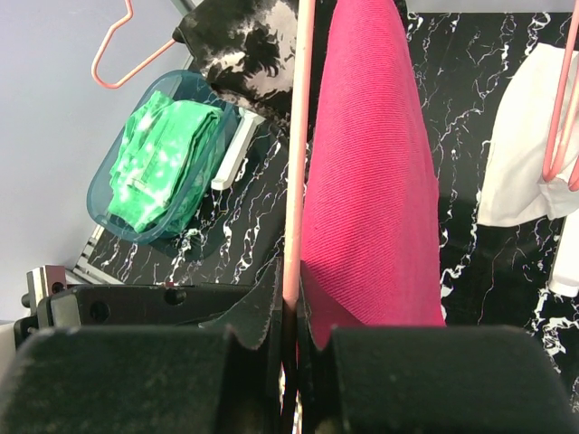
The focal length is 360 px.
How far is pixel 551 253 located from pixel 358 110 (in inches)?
17.13

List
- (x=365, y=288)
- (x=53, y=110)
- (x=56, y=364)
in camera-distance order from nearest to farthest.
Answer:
(x=56, y=364), (x=365, y=288), (x=53, y=110)

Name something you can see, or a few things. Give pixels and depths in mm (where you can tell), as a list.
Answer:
- pink trousers [371,182]: 175 mm
- white cloth [520,164]: 516 mm
- pink wire hanger [298,136]

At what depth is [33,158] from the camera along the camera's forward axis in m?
0.724

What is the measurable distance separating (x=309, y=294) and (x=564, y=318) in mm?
490

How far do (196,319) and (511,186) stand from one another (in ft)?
1.682

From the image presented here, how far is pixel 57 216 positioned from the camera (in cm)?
79.9

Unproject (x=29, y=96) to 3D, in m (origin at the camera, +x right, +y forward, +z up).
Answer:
(-0.517, 0.687, 0.245)

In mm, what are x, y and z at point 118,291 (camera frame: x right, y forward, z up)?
(-69, 139, -28)

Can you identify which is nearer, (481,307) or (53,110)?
(481,307)

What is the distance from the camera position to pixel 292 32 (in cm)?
39.3

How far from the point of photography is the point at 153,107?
2.463 ft

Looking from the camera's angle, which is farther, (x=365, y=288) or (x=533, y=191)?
(x=533, y=191)

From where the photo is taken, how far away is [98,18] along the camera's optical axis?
2.471 ft

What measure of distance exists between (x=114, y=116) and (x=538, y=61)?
87.2 cm

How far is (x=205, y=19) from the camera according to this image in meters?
0.362

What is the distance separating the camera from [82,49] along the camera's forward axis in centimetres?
74.4

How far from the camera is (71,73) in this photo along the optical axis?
0.741 m
